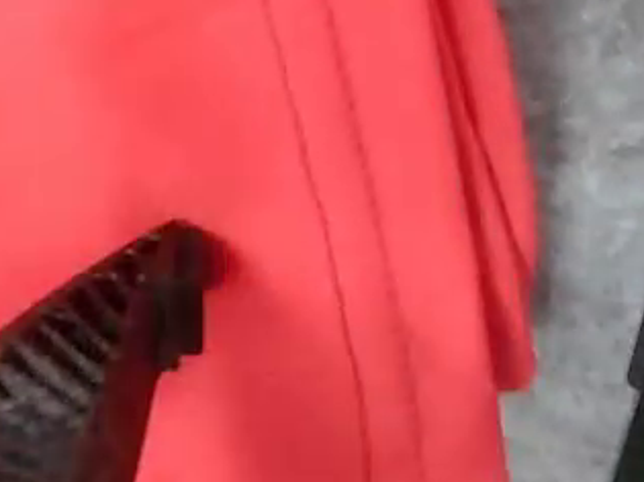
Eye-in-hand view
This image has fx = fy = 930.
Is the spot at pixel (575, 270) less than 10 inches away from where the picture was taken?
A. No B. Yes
B
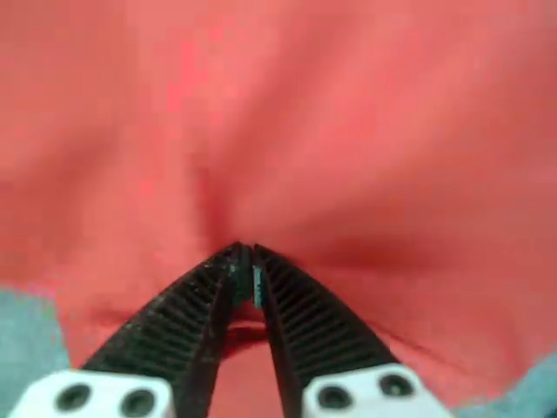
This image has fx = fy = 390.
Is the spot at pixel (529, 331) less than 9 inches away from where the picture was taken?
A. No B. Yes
B
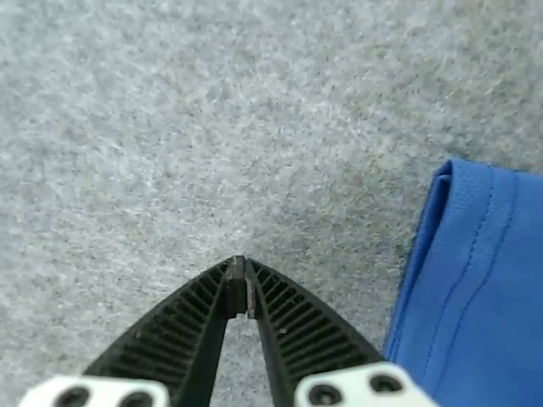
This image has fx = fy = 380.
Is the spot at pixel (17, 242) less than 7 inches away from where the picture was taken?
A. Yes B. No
A
